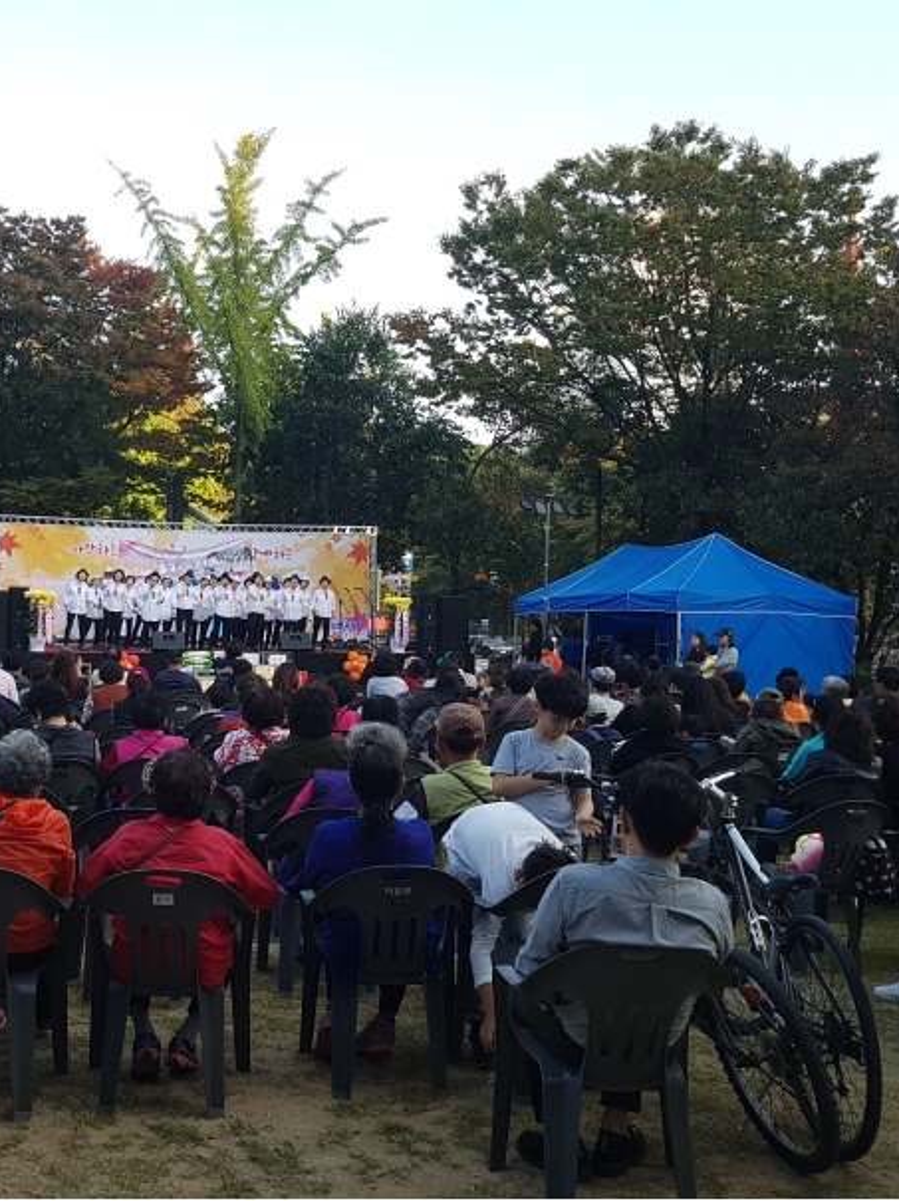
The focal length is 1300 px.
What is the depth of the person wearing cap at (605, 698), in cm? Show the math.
Opposite edges: (610, 667), (606, 722)
Actual size: about 38.6 cm
Size in pixels = sqrt((610 - 606)^2 + (722 - 667)^2) = 55 px
Distance = focal length * actual size / size in pixels = 1300 * 38.6 / 55 = 912.4 cm
